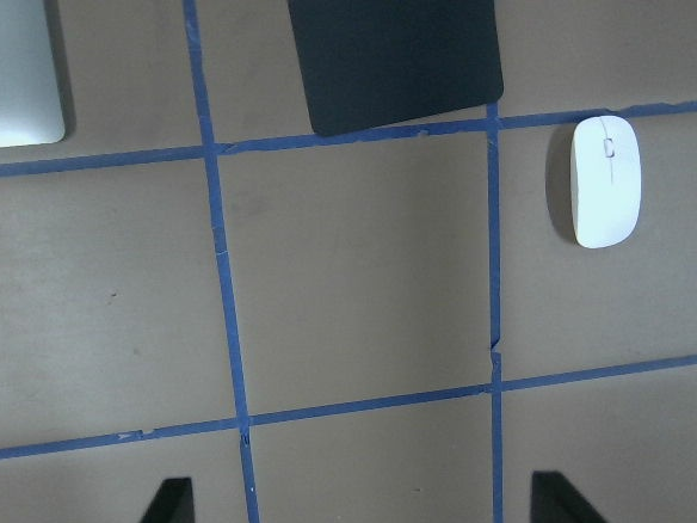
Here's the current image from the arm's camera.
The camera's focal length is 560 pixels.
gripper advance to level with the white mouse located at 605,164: 0.323 meters
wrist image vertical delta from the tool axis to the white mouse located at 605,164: up by 0.126 meters
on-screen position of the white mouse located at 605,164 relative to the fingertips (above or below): above
